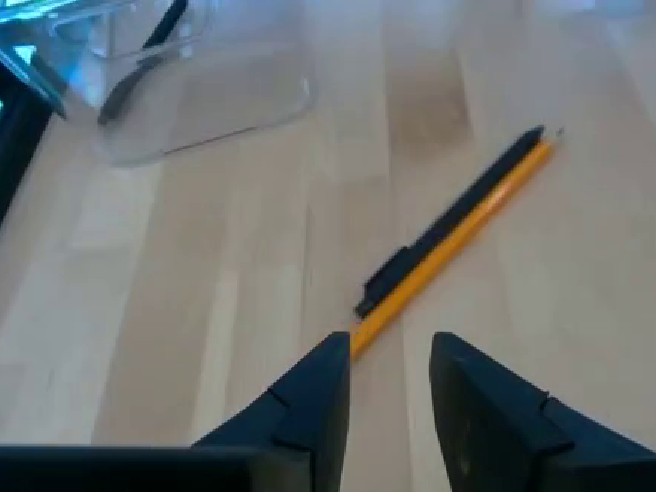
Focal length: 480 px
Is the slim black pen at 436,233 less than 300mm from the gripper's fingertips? Yes.
